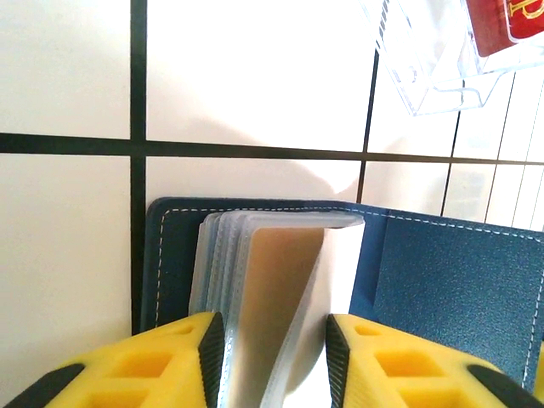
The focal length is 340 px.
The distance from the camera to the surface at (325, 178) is 134 mm.
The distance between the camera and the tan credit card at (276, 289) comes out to 87 mm.
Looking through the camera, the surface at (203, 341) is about 73 mm away.
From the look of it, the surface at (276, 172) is 116 mm from the camera.
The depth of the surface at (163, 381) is 59 mm.
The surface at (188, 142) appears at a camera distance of 92 mm.
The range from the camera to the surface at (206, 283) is 96 mm.
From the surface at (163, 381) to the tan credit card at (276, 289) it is 36 mm.
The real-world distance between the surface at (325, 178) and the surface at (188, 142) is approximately 62 mm.
